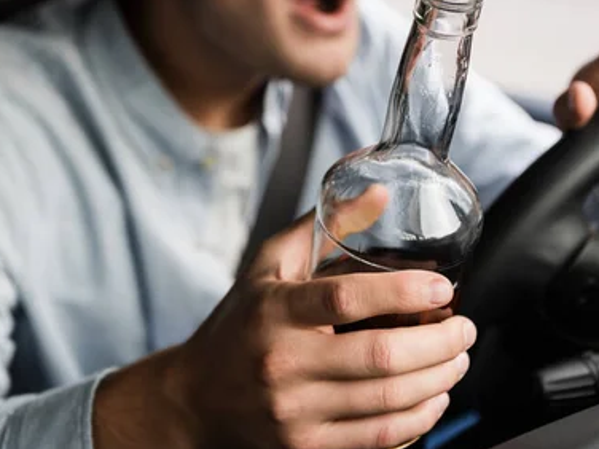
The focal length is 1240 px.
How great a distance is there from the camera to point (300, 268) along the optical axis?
2.64 ft

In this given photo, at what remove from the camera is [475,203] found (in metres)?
0.77

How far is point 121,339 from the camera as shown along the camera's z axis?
1286mm

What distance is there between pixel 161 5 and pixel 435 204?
68 centimetres

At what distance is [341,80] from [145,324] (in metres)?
0.39

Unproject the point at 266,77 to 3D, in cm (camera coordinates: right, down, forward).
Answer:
(-4, -17, 141)

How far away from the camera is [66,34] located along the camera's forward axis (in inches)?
51.8

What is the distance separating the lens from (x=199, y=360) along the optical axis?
761 mm

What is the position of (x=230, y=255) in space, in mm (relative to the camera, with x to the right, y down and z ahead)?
(-78, 35, 1391)

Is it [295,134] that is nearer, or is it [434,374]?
[434,374]

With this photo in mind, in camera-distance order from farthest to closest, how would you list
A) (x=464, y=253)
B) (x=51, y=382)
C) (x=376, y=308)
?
(x=51, y=382)
(x=464, y=253)
(x=376, y=308)

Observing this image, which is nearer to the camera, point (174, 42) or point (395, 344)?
point (395, 344)

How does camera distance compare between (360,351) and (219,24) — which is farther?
(219,24)

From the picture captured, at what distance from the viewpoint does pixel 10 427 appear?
35.2 inches

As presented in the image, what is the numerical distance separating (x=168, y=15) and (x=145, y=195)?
0.68ft

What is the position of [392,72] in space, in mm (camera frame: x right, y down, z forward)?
(113, -184, 1494)

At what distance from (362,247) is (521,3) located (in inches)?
72.9

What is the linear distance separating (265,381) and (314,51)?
588 millimetres

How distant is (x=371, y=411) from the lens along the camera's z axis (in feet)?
2.30

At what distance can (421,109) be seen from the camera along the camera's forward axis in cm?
75

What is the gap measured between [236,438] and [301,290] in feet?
0.43

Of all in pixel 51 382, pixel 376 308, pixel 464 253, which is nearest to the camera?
pixel 376 308

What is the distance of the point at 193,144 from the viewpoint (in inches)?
52.1
